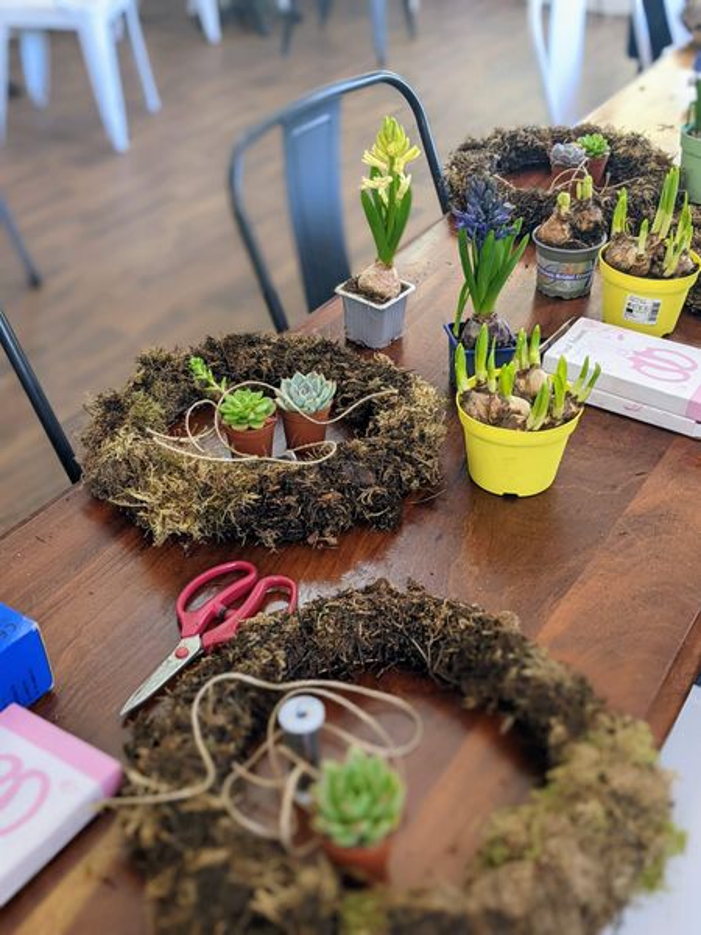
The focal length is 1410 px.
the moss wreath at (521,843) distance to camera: 3.2 feet
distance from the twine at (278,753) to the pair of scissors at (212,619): 0.5 feet
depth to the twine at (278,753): 3.5 feet
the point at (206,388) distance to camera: 4.6 feet
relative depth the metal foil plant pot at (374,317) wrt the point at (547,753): 1.4 feet
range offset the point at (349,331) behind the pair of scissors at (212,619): 1.1 feet
